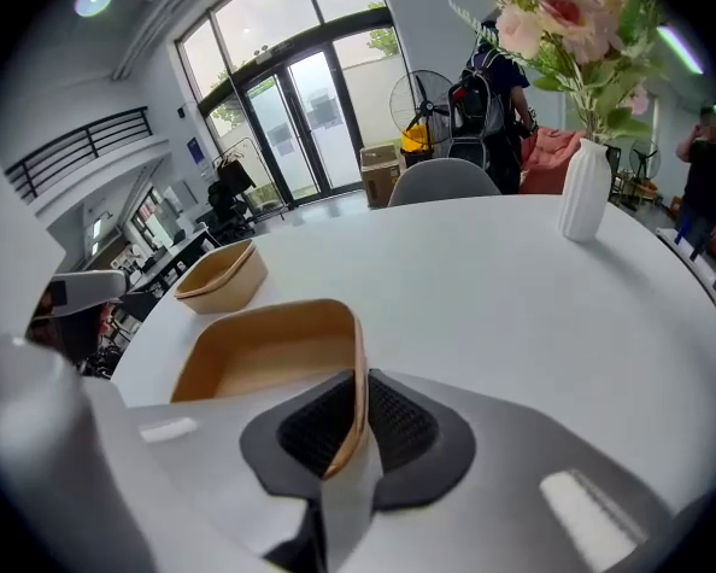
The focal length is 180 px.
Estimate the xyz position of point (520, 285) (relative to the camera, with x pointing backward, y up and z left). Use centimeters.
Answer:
(-14.4, 0.0, -16.0)

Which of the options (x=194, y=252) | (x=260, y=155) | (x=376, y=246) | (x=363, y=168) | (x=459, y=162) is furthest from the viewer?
(x=260, y=155)

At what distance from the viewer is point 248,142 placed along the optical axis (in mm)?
2340

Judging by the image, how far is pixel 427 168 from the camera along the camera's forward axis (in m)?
0.445

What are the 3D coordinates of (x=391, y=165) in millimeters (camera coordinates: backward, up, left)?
(-1957, 1479, -404)

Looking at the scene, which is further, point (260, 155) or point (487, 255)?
point (260, 155)

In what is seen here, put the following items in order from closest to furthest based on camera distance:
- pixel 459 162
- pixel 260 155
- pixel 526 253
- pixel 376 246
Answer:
pixel 526 253 < pixel 376 246 < pixel 459 162 < pixel 260 155

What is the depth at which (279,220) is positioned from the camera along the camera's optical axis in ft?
10.401

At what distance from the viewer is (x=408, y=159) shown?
6.915 feet

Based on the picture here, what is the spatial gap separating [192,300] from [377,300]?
0.292 m

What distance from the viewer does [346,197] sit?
9.769 feet

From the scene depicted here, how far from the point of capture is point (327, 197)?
10.528 ft

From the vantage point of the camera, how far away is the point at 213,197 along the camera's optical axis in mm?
2628

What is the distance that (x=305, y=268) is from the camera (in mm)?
271

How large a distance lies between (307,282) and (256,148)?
3.640 m

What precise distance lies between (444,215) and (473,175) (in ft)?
0.968

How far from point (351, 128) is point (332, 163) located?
0.674 m

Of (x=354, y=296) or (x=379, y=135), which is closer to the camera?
(x=354, y=296)

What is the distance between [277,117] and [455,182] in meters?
3.445

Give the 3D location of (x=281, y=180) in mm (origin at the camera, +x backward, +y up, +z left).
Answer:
(-3006, 2005, 1464)

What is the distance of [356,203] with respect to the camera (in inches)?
103.97

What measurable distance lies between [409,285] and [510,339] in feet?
0.355

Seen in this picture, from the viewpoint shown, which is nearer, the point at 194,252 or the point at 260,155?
the point at 194,252
